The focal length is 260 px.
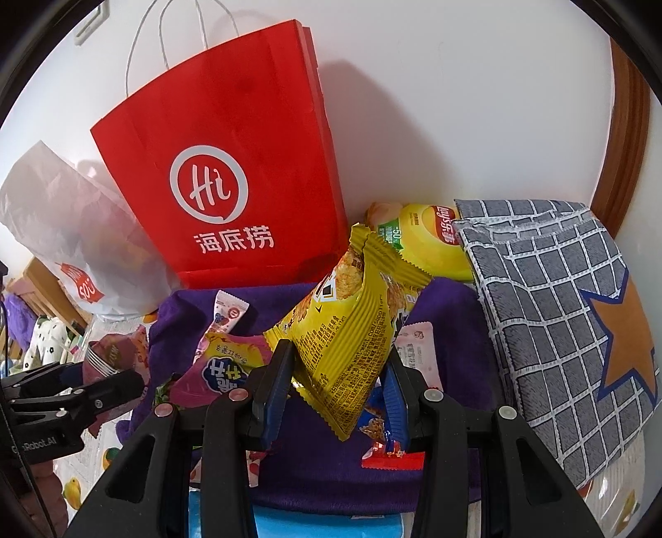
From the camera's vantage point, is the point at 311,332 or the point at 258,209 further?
the point at 258,209

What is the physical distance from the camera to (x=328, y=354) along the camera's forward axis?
90mm

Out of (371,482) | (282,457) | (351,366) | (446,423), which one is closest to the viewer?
(446,423)

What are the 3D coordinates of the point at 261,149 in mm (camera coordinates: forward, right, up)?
(171, -58, 102)

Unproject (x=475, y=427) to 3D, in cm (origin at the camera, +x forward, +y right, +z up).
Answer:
(6.2, 4.4, -4.6)

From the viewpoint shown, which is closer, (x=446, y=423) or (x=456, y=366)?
(x=446, y=423)

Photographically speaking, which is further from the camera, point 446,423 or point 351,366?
point 351,366

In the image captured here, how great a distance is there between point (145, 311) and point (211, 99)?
317 millimetres

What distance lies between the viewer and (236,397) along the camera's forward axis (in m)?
0.07

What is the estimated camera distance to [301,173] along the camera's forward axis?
18.7 centimetres

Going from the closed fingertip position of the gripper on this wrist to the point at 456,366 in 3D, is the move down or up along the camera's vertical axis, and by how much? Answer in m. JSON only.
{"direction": "down", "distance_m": 0.037}

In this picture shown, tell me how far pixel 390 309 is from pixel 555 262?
0.901ft

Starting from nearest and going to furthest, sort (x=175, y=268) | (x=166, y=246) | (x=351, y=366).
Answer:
1. (x=351, y=366)
2. (x=166, y=246)
3. (x=175, y=268)

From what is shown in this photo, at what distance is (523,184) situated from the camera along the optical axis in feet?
0.92

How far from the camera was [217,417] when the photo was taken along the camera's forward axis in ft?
0.20

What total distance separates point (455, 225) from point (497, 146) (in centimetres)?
14.4

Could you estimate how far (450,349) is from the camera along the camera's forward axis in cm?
20.6

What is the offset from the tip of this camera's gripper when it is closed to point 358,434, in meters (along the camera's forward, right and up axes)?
(0.055, 0.018, -0.091)

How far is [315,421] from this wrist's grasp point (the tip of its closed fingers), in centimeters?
11.1

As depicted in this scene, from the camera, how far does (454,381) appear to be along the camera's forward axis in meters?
0.19

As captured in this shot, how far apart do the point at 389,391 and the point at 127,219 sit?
367 millimetres

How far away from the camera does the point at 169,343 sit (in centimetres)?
24.1

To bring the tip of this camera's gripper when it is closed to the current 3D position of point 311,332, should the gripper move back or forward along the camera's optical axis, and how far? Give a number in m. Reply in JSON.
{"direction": "back", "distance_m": 0.035}

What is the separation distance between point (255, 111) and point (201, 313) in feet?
0.77

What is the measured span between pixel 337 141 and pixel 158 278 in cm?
30.1

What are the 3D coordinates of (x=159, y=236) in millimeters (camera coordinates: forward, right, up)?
(242, -206, 53)

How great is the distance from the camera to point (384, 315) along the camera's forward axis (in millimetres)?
89
